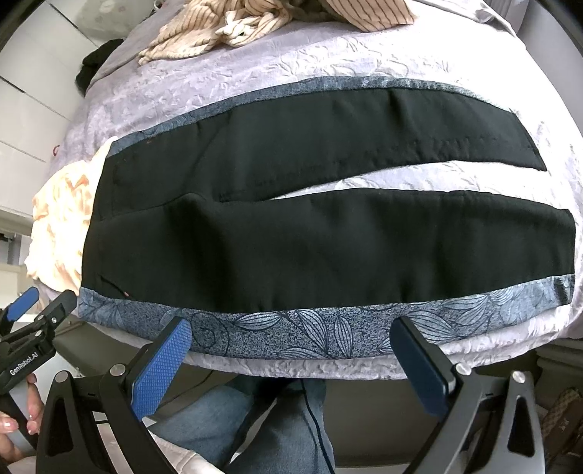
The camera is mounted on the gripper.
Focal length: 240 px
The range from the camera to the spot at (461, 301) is 18.7 centimetres.
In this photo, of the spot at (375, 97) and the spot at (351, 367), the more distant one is the spot at (375, 97).
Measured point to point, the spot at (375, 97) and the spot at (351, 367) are 33.9 centimetres apart.
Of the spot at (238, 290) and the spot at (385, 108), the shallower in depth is the spot at (238, 290).
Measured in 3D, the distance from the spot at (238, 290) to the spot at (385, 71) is 37.9 centimetres.
